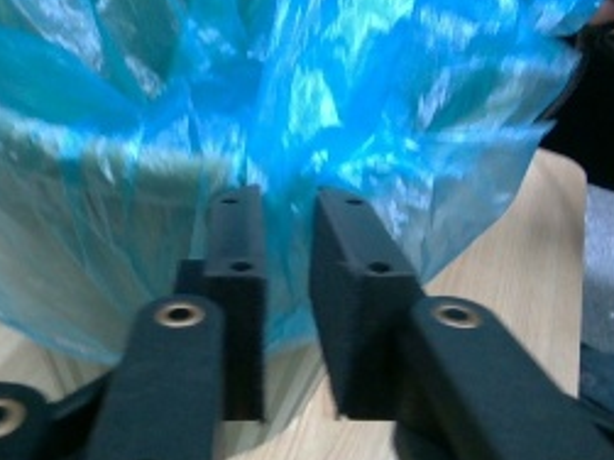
What is the distance between the camera and the point at x=240, y=360? Answer in millimetres. Return JSON.
Answer:
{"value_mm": 78}
Which of the point at x=52, y=162 and the point at x=77, y=407 is the camera farther from? Return JSON.
Answer:
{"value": "point at x=52, y=162"}
From the camera, how far is the point at x=458, y=292? Answer in millimetres. Return JSON.
Answer:
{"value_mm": 382}
Next: the point at x=240, y=275 or the point at x=326, y=409, which is closer to the camera? Return JSON.
Answer:
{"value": "point at x=240, y=275"}
Give me the depth of the point at x=157, y=1. Answer in millimetres. Return JSON.
Answer:
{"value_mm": 240}
